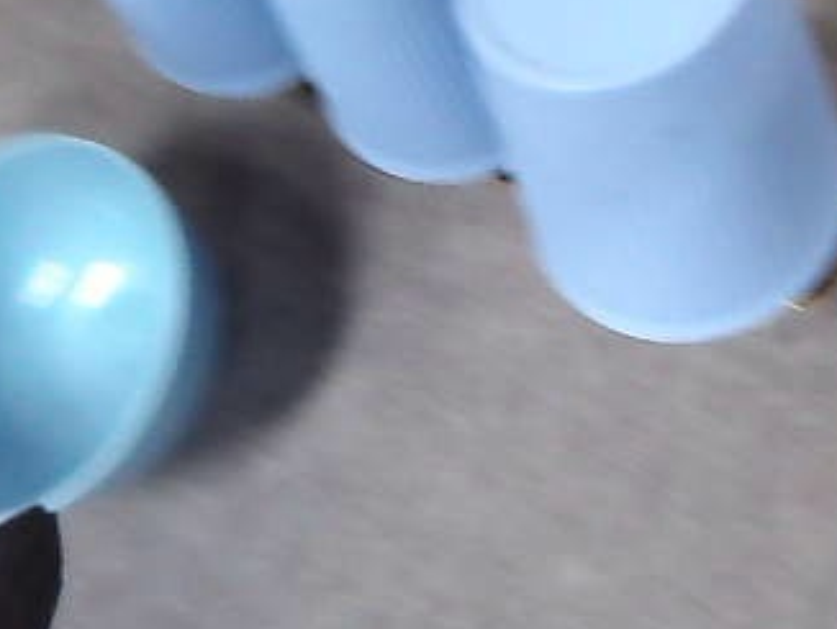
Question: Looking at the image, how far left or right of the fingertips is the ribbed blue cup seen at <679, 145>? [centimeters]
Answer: Right 3.5 cm.

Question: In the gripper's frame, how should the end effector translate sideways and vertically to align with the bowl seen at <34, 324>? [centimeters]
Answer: Left 15.3 cm and down 9.0 cm.

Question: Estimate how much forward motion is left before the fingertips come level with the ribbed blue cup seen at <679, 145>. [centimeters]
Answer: About 10.3 cm.

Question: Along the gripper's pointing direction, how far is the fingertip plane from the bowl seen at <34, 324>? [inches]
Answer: About 10.1 in.

